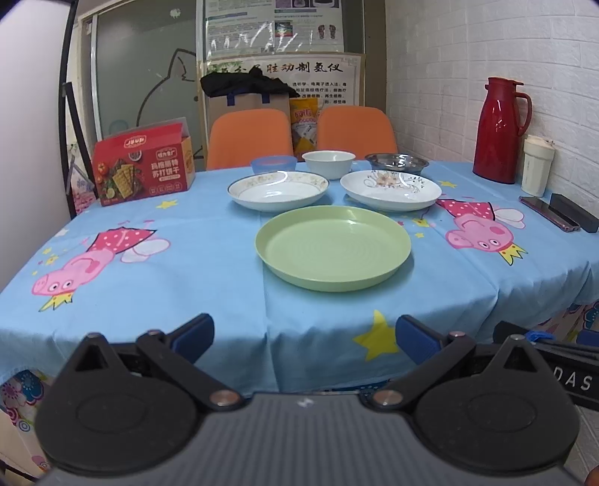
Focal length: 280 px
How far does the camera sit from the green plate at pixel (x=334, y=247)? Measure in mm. approx. 329 mm
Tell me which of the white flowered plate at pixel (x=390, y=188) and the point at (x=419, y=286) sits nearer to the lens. the point at (x=419, y=286)
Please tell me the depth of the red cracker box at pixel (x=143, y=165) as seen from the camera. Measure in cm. approx. 49.6 cm
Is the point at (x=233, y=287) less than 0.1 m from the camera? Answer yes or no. no
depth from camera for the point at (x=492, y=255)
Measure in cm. approx. 30.3 cm
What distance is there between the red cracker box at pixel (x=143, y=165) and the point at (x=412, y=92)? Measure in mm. approx. 1215 mm
